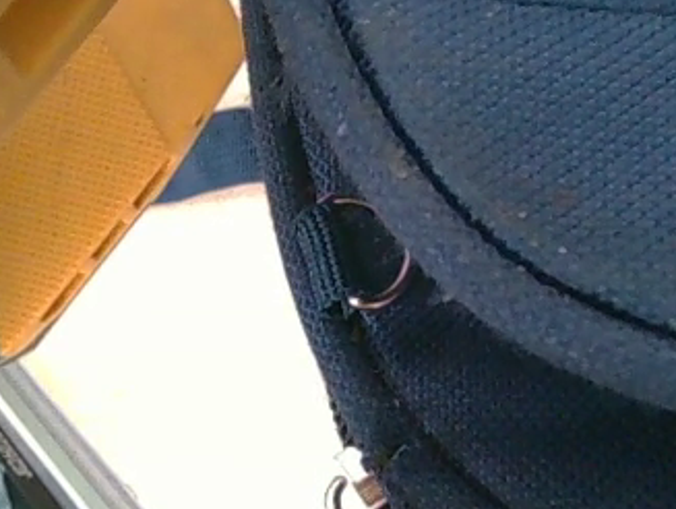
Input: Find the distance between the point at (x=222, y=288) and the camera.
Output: About 0.268 metres.
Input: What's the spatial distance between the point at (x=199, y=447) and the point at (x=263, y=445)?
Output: About 0.031 metres.
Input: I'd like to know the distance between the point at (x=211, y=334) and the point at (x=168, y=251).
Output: About 0.034 metres.
